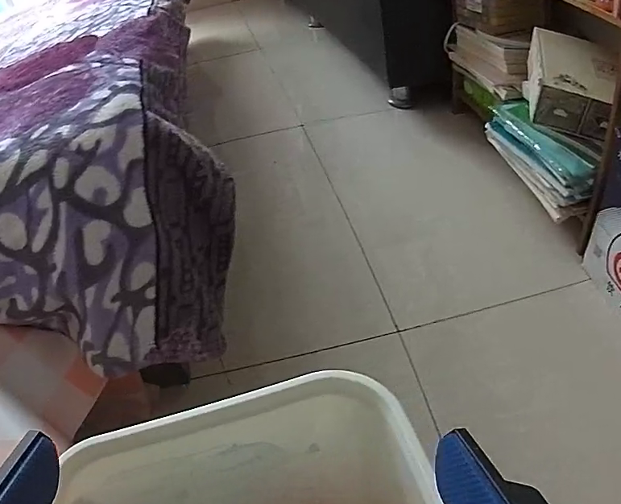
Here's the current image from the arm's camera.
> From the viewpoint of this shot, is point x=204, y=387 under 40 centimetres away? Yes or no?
no
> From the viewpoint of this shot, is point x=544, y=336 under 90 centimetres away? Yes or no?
yes
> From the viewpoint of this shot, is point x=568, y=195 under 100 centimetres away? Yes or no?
yes
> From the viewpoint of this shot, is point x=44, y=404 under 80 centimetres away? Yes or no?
yes
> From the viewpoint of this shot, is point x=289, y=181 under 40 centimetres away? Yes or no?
no
